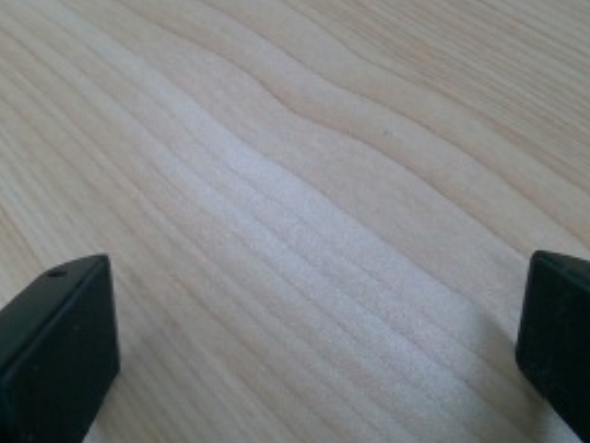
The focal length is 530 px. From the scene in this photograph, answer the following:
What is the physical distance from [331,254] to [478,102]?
6.0cm

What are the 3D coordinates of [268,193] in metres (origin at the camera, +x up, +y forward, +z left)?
(0.006, 0.121, 0.006)

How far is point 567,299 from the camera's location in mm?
78

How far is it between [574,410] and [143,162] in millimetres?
100

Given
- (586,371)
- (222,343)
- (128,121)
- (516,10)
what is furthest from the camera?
(516,10)

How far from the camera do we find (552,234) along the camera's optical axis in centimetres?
11.9

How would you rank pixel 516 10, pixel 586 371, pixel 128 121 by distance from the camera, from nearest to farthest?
pixel 586 371, pixel 128 121, pixel 516 10

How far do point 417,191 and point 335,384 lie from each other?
0.162 ft

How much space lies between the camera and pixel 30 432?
0.06 metres

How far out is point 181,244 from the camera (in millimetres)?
113

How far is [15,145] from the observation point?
0.411ft

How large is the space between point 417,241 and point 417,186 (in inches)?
0.58

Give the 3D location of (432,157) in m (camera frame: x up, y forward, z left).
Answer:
(0.015, 0.128, -0.033)

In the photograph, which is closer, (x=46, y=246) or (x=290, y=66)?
(x=46, y=246)

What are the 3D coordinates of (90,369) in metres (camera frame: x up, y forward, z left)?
(-0.022, 0.075, 0.030)

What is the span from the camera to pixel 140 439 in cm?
9.2

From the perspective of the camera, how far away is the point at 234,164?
125 mm

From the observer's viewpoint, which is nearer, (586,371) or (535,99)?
(586,371)

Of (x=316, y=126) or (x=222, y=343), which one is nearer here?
(x=222, y=343)

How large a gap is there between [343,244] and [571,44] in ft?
0.31

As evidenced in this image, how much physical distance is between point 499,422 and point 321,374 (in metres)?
0.03

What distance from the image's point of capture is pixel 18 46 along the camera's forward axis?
0.14m

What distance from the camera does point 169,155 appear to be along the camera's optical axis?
0.412ft
